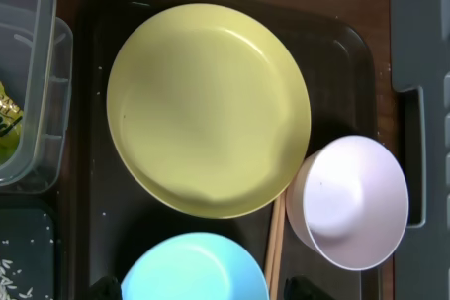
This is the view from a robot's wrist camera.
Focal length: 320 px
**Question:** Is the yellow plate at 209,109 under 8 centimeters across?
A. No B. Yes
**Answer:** A

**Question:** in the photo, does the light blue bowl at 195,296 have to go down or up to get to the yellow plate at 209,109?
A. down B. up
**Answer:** B

